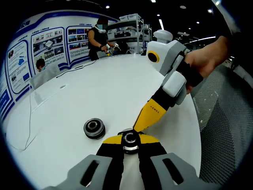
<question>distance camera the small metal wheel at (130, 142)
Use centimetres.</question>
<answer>~10.8 centimetres.</answer>
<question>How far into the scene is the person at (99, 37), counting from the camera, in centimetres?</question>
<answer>~114.7 centimetres.</answer>
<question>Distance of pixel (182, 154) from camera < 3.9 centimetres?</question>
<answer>Nope.</answer>
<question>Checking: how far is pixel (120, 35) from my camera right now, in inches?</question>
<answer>~80.0 inches.</answer>
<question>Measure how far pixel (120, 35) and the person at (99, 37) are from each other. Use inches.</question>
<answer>~48.0 inches.</answer>
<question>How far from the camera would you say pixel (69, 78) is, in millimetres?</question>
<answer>~499 millimetres.</answer>
